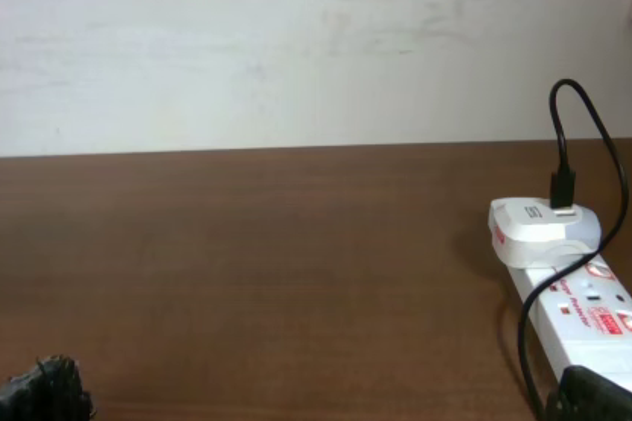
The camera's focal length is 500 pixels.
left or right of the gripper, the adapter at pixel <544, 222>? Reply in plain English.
Right, no doubt.
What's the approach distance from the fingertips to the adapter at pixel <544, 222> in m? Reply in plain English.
Estimated 0.234 meters.
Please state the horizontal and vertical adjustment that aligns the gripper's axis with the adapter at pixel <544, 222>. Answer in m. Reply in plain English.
Shift 0.152 meters right and 0.082 meters down.
